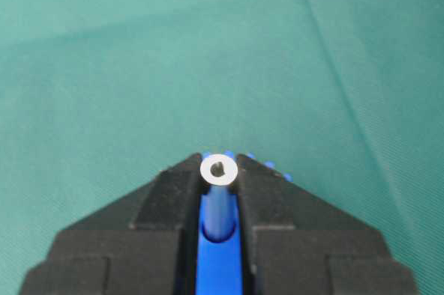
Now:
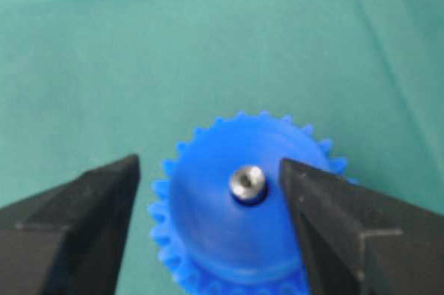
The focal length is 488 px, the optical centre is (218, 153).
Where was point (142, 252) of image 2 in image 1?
hidden
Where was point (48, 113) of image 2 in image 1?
[35, 147]
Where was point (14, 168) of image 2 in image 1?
[4, 200]
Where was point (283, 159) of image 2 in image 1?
moved
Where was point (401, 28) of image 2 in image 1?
[361, 66]
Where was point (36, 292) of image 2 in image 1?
on the gripper
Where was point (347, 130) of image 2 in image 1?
[310, 163]
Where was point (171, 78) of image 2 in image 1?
[149, 115]
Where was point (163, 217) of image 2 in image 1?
hidden
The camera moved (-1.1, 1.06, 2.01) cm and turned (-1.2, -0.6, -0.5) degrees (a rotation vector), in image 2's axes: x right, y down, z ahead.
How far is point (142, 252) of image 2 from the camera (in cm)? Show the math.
Match in image 1: hidden, so can't triangulate
Depth by eye ≈ 21.1 cm
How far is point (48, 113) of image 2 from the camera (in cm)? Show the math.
Match in image 1: (35, 147)
Lens distortion: small
Corrected for the turn = (35, 147) rotated by (1.2, 0.6, 0.5) degrees = (41, 135)
Disparity in y = 135 - 113 = 22 px
Pixels from centre = 135 - 153 = -18 px
Depth = (focal length · move down - pixels from centre · move ahead) / disparity = (488 · 1.06 - (-18) · 2.01) / 22 = (517.28 - (-36.18)) / 22 = 553.46 / 22 = 25.2 cm
